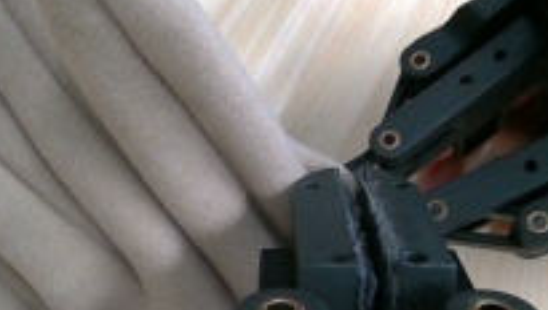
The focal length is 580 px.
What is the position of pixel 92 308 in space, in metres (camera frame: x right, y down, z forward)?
(-0.033, 0.028, 0.106)

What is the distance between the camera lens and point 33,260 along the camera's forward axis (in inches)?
4.14

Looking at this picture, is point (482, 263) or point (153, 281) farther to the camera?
point (482, 263)

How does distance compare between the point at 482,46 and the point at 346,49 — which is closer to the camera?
the point at 482,46

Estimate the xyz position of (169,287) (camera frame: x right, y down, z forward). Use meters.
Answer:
(-0.019, 0.025, 0.108)

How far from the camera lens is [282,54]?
219mm

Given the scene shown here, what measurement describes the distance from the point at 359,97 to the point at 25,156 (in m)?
0.140

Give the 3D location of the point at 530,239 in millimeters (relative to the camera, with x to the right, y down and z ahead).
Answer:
(56, 18, 123)

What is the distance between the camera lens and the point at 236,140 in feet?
0.342

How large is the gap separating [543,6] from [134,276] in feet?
0.386

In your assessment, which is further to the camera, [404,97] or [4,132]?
[404,97]

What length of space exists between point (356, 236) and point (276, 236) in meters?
0.028

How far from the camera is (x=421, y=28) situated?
0.896 feet

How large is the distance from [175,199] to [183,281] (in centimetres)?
1.6

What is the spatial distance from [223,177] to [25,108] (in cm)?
4.2

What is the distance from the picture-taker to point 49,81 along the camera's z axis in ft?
0.379

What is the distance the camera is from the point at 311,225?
88 millimetres

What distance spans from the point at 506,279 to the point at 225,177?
0.463 ft

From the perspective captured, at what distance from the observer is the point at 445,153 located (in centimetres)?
16.4

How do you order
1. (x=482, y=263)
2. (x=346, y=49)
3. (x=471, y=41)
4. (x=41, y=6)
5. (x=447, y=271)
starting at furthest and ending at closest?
(x=346, y=49) > (x=482, y=263) > (x=471, y=41) > (x=41, y=6) > (x=447, y=271)

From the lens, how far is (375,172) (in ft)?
0.358

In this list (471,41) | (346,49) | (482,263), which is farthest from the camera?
(346,49)

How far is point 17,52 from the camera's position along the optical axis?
0.115 m
